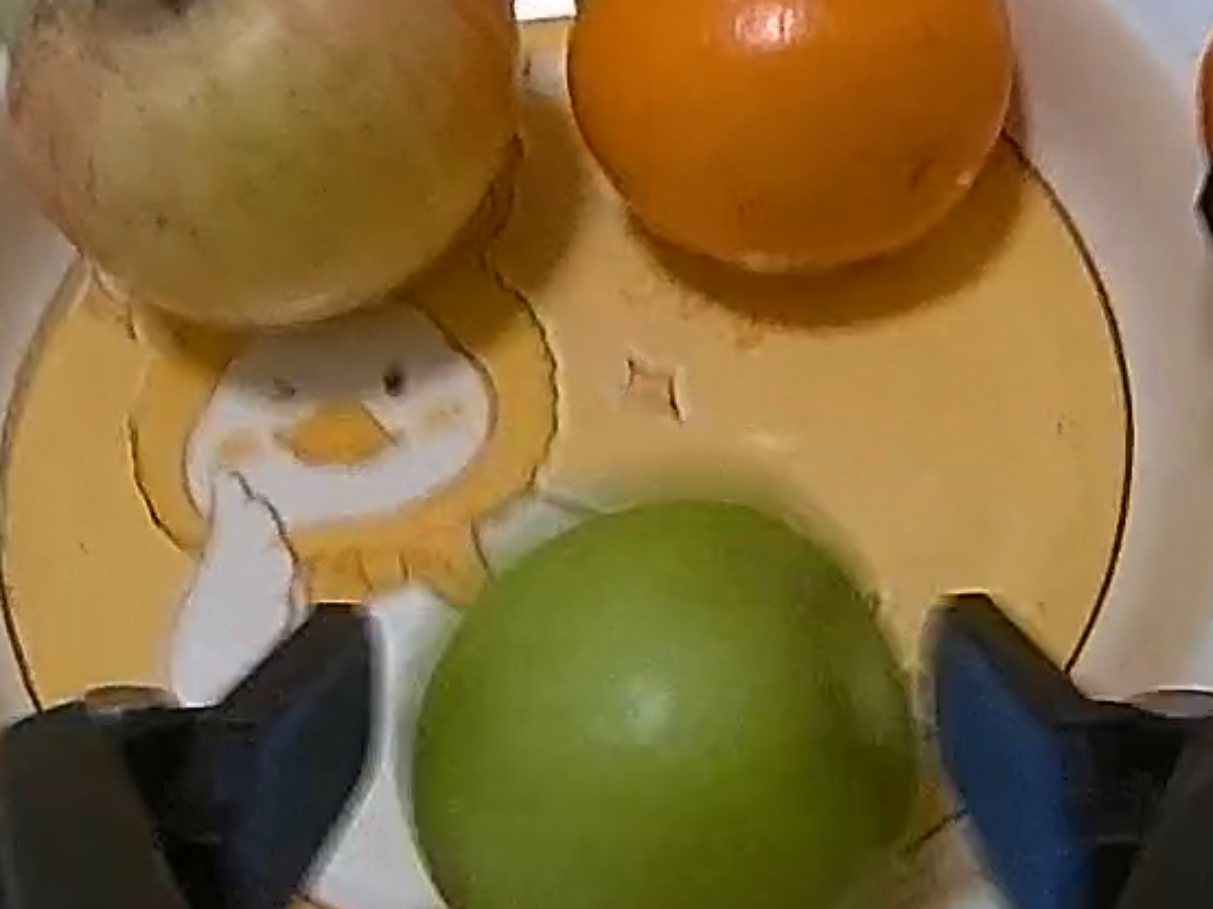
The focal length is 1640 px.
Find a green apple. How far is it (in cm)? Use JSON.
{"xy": [664, 752], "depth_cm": 12.5}
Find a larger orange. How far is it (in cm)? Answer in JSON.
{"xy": [791, 60], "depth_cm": 20.7}
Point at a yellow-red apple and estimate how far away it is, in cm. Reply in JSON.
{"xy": [268, 66], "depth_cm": 19.5}
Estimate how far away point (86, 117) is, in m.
0.20
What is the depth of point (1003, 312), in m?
0.23
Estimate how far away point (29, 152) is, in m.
0.21
